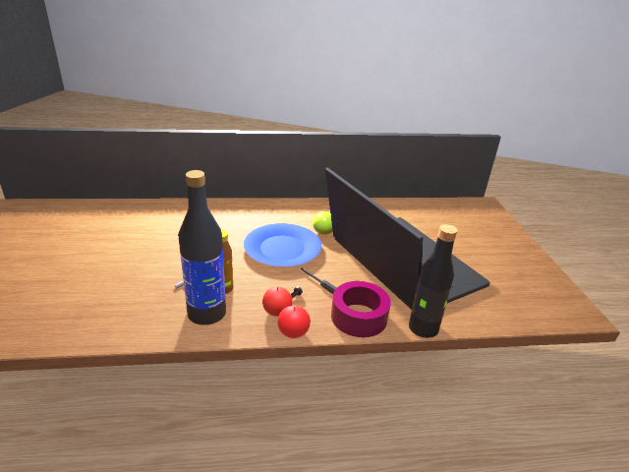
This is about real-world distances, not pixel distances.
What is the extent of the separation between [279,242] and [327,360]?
775 millimetres

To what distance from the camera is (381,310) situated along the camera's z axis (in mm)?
894

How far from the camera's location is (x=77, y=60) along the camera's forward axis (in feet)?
13.67

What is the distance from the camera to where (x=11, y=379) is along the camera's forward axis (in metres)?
1.61

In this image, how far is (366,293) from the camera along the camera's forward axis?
95.7 centimetres

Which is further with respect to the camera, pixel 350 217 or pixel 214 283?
pixel 350 217

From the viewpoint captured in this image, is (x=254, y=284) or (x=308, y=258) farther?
(x=308, y=258)

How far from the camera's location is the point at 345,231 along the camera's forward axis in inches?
43.40

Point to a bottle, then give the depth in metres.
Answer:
[201,257], 0.815 metres

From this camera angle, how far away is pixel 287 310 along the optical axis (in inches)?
34.17

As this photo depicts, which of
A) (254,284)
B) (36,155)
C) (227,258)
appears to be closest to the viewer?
(227,258)

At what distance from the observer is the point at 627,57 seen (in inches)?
120.94

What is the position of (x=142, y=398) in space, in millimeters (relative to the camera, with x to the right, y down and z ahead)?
(-580, 547, 1571)

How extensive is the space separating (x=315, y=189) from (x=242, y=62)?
2718mm

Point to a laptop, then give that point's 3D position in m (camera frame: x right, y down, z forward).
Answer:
[388,243], at (0.149, 0.015, 0.938)

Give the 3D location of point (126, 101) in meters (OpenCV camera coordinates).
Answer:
(-1.683, -1.200, 4.176)

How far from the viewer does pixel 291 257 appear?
3.609ft

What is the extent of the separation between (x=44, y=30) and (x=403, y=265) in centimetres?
437.7

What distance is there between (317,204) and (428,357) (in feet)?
2.79
